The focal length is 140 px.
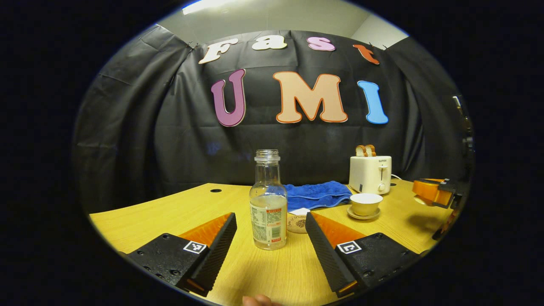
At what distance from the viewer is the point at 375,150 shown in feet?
1.870

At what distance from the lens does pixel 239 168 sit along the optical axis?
2.334 feet

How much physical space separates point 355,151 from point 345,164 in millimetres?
98

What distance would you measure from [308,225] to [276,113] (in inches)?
23.71

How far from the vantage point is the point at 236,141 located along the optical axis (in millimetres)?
696

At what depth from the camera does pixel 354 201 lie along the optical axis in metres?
0.274

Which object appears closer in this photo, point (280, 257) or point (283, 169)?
point (280, 257)

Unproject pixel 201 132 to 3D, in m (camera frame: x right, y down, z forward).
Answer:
(-0.411, -0.153, 0.712)

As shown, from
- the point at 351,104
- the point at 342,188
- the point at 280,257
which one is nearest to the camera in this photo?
the point at 280,257

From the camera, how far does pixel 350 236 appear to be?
7.9 cm

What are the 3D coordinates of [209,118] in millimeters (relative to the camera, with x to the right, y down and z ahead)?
(-362, -248, 707)

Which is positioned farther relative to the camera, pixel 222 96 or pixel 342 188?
pixel 222 96

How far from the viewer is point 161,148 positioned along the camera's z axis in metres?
0.670

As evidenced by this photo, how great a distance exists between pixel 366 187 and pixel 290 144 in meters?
0.405

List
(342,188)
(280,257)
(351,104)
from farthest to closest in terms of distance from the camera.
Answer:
(351,104)
(342,188)
(280,257)

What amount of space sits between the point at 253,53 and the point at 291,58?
264mm

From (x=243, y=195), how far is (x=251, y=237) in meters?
0.322

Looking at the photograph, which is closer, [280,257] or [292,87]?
[280,257]

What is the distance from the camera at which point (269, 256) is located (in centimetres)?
17.7

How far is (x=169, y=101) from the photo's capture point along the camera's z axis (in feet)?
2.229

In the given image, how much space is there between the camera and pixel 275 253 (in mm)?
184

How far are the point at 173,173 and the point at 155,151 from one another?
234 millimetres

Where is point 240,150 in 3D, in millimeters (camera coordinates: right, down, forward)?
(-165, -33, 699)
